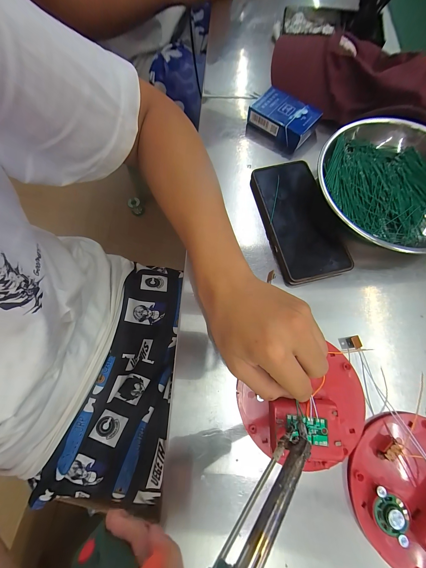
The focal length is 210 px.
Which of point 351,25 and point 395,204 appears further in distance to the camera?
point 351,25

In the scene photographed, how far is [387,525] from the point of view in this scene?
0.578 ft

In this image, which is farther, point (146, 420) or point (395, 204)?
point (146, 420)

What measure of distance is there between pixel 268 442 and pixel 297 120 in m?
0.395

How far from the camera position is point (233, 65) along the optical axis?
366mm

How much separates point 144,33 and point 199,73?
0.213m

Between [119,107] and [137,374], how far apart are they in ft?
1.177

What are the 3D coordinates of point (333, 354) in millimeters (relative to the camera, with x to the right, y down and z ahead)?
(126, 74, 219)

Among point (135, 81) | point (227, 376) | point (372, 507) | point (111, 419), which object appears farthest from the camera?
point (227, 376)

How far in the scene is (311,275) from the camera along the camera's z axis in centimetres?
23.6

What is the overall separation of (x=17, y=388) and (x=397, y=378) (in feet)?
1.337

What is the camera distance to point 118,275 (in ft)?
1.260

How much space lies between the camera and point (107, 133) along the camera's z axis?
0.216 metres

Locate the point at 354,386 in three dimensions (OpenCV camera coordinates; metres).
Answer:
(0.141, 0.103, 0.209)

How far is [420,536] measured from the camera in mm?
169

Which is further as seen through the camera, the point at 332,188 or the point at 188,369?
the point at 188,369

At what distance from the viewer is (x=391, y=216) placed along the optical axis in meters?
0.260

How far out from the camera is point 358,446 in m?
0.196

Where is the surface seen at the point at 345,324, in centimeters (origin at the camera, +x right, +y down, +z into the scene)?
(14.9, 4.6, 23.5)

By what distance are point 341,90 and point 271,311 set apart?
34.4 centimetres

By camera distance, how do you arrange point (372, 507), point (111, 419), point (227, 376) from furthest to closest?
point (227, 376)
point (111, 419)
point (372, 507)

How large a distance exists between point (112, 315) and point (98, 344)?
0.155 feet

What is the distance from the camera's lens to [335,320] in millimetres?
239
